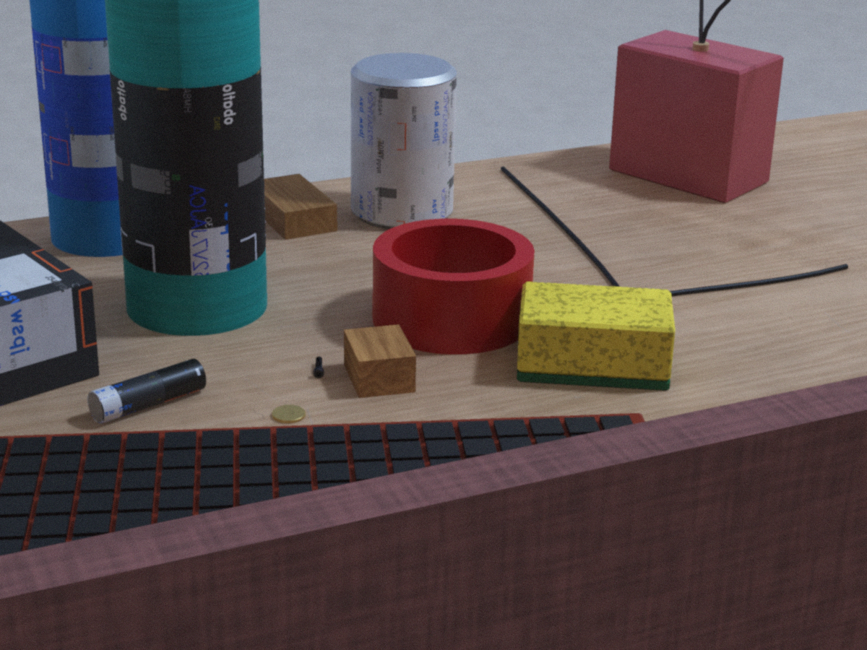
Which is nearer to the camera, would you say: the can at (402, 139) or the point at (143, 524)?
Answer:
point at (143, 524)
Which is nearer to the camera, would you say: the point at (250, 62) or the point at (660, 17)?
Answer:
point at (250, 62)
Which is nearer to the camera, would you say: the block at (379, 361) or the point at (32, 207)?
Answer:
block at (379, 361)
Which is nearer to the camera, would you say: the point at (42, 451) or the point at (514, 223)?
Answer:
point at (42, 451)
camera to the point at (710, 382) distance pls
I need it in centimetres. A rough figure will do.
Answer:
91
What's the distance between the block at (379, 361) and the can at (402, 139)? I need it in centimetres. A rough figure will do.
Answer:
25
